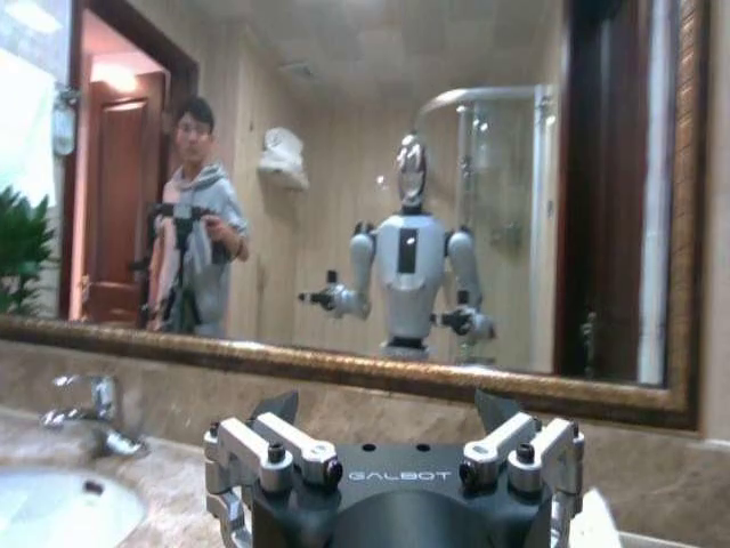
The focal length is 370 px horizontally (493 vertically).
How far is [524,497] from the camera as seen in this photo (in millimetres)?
114

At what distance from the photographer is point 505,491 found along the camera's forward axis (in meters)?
0.12
